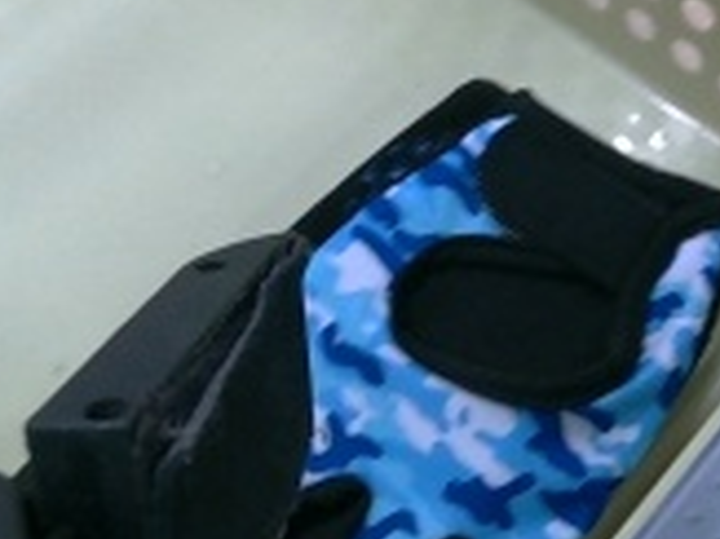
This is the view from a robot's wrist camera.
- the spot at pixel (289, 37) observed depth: 27.5cm
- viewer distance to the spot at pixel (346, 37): 27.2cm
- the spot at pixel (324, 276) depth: 21.6cm
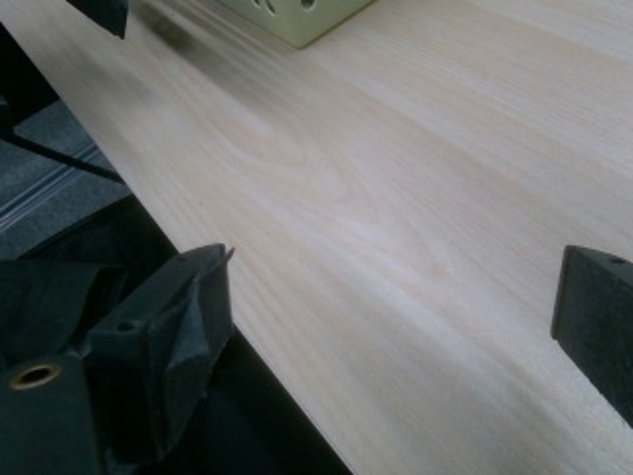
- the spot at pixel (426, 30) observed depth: 21.5cm
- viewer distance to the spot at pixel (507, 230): 14.6cm
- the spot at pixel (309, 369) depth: 13.9cm
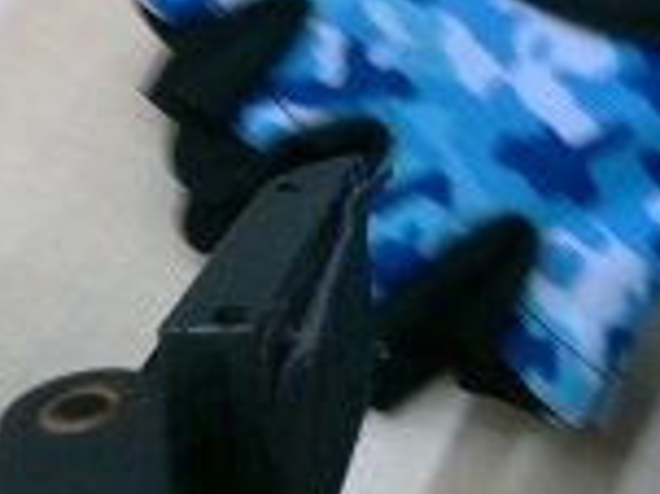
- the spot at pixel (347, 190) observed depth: 9.5cm
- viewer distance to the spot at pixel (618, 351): 11.3cm
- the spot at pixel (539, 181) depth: 11.7cm
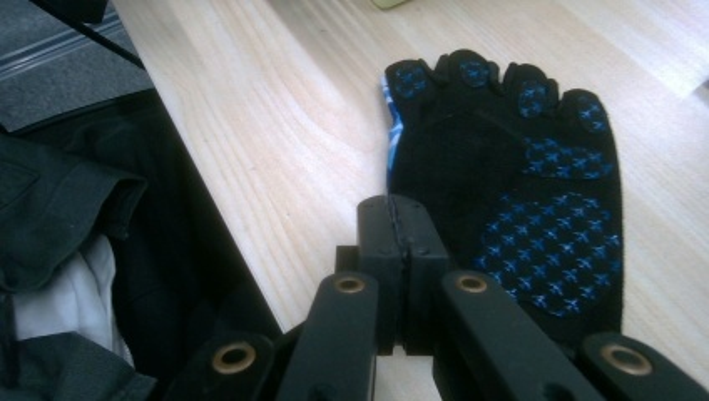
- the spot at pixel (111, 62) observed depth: 100.1cm
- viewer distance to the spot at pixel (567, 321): 11.7cm
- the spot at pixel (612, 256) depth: 12.5cm
